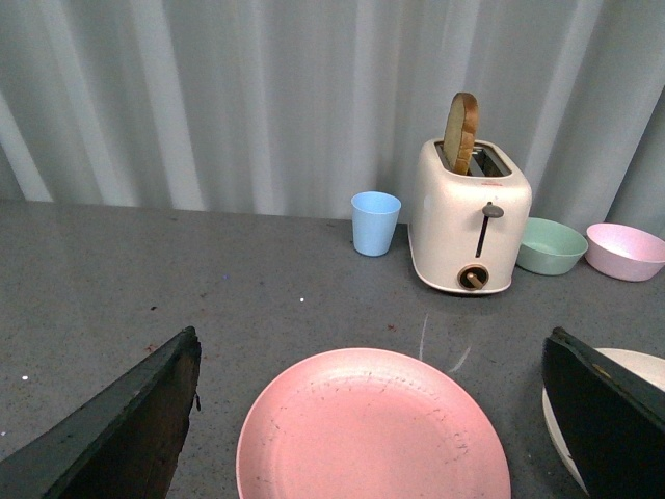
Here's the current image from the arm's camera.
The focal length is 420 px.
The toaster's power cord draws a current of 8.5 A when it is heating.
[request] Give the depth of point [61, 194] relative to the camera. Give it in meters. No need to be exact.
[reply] 0.81
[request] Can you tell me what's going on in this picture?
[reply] A gripper's dark fingers reach over a dark grey tabletop holding a toaster with a slice of bread in it, a pink plate, a blue cup and a few bowls, with a pale curtain behind.
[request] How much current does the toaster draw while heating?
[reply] 8.5 A
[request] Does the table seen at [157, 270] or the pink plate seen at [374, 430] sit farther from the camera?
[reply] table
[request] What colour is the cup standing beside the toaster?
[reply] Light blue
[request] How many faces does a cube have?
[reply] Six
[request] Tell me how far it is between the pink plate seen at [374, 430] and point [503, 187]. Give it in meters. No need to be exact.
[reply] 0.32
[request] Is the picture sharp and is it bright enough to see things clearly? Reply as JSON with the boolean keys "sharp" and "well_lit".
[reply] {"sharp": true, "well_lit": true}
